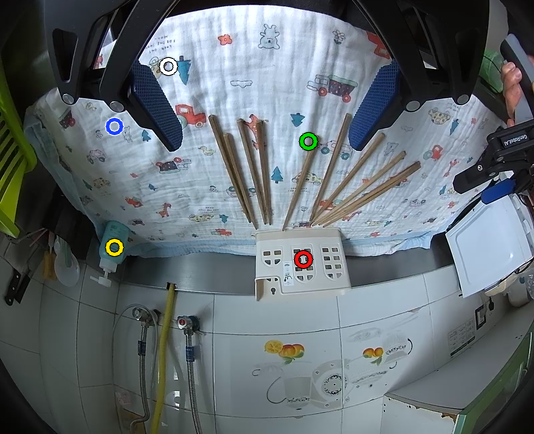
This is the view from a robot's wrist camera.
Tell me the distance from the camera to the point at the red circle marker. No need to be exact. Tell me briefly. Looks like 16 inches.
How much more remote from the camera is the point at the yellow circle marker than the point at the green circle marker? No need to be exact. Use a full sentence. The point at the yellow circle marker is farther by 5 inches.
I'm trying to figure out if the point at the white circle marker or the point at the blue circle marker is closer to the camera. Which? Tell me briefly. The point at the white circle marker sits closer.
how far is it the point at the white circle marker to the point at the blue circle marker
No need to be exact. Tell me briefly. About 5 inches apart.
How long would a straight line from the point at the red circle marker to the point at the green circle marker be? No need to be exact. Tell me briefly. My estimate is 9 inches.
